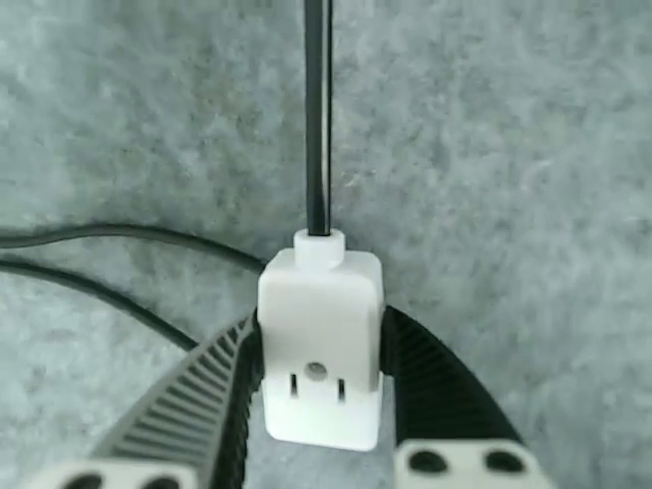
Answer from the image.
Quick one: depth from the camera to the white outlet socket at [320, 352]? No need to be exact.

11 cm

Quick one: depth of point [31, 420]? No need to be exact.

18 cm

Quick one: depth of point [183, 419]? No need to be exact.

9 cm

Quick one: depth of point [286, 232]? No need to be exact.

14 cm

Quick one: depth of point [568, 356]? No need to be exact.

14 cm

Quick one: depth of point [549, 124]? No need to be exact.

12 cm

